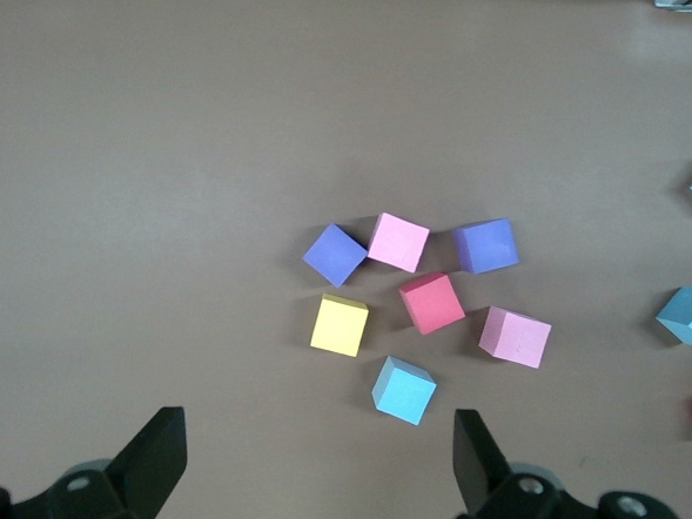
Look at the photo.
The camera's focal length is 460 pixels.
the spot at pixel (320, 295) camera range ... 25 in
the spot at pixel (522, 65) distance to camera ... 25 in
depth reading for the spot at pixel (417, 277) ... 25 in
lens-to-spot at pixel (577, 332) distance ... 26 in
